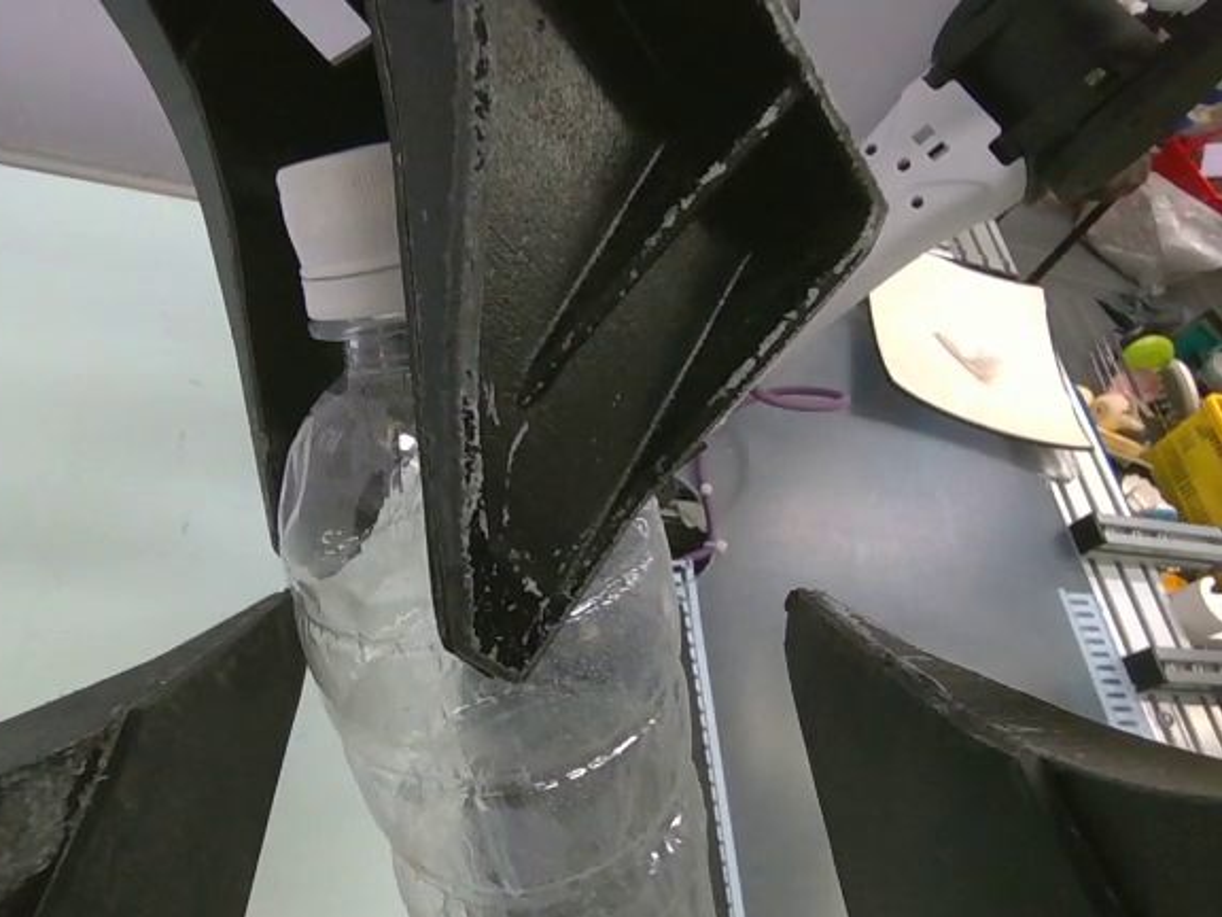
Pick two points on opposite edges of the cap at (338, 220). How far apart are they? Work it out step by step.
True size ≈ 2.0 cm
Endpoints: (333, 155), (348, 320)
Size in the image = √((348 − 333)² + (320 − 155)²) = 166 px
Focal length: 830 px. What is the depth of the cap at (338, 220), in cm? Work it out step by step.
Depth = focal length × true size / size in the image = 830 × 2.0 / 166 = 10.0 cm
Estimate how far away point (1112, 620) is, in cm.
67.9
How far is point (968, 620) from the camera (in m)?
0.631
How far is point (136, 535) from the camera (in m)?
0.472
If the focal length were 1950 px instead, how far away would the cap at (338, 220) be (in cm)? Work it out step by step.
Depth = focal length × true size / size in the image = 1950 × 2.0 / 166 = 23.5 cm
